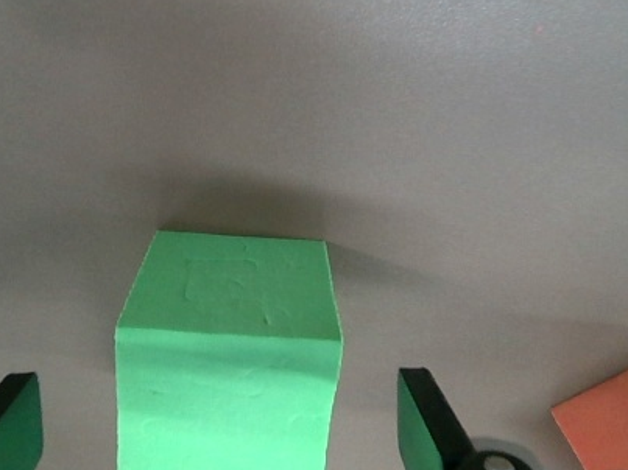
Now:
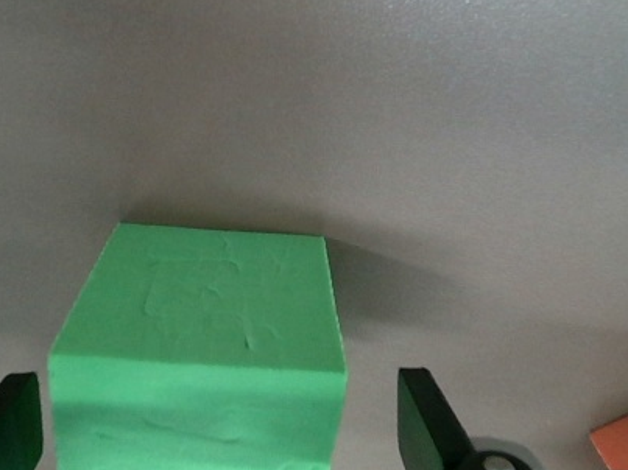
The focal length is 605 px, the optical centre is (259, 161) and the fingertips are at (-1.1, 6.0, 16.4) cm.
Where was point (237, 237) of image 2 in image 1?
[254, 242]
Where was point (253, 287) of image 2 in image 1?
[269, 279]
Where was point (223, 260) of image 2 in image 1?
[244, 260]
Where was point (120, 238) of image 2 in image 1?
[160, 243]
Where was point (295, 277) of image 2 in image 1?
[302, 272]
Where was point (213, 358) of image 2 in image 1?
[241, 330]
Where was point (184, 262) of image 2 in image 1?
[213, 261]
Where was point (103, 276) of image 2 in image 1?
[150, 271]
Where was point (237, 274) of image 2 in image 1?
[256, 270]
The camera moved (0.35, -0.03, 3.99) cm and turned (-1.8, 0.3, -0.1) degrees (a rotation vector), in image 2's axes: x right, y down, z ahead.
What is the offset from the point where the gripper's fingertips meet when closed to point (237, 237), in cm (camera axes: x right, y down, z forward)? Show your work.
In image 1: (254, 242)
Lens distortion: small
Without the rotation = (254, 242) rotated by (1.8, -0.3, 0.1) degrees = (251, 223)
Parallax in x = 251 - 237 = 14 px
Pixels from centre = 251 - 259 = -8 px
Depth = (focal length · move right - pixels from centre · move ahead) / parallax = (605 · 0.35 - (-8) · 3.99) / 14 = (211.75 - (-31.92)) / 14 = 243.67 / 14 = 17.4 cm
Right of the camera = (x - centre x) · depth / focal length = (237 - 259) · 17.4 / 605 = -0.6 cm
Down from the camera = (y - centre y) · depth / focal length = (237 - 161) · 17.4 / 605 = 2.2 cm
Offset = (right, down, depth) - fingertips = (-0.6, 2.2, 17.4) - (-1.1, 6.0, 16.4) = (0.5, -3.8, 1.0) cm
Between the fingers? no
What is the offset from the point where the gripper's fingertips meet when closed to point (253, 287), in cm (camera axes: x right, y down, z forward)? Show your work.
In image 1: (269, 279)
Lens distortion: small
Without the rotation = (269, 279) rotated by (1.8, -0.3, 0.1) degrees = (266, 259)
Parallax in y = 259 - 287 = -28 px
Pixels from centre = 259 - 161 = 98 px
Depth = (focal length · move down - pixels from centre · move ahead) / parallax = (605 · (-0.03) - 98 · 3.99) / (-28) = (-18.15 - 391.02) / (-28) = -409.17 / (-28) = 14.6 cm
Right of the camera = (x - centre x) · depth / focal length = (253 - 259) · 14.6 / 605 = -0.1 cm
Down from the camera = (y - centre y) · depth / focal length = (287 - 161) · 14.6 / 605 = 3.0 cm
Offset = (right, down, depth) - fingertips = (-0.1, 3.0, 14.6) - (-1.1, 6.0, 16.4) = (1.0, -3.0, -1.8) cm
Between the fingers? no
